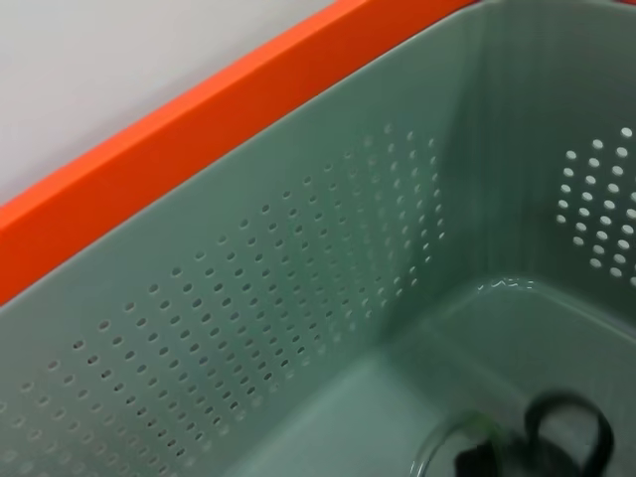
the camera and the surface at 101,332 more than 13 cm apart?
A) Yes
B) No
A)
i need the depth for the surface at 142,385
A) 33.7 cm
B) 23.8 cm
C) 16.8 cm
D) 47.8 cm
B)
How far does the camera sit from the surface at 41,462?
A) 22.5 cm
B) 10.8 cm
A)
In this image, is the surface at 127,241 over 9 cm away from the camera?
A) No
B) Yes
B)
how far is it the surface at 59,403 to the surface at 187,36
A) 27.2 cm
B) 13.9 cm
B)
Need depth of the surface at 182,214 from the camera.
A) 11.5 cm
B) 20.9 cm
B)
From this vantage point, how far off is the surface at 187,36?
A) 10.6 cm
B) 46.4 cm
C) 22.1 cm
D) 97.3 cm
C)
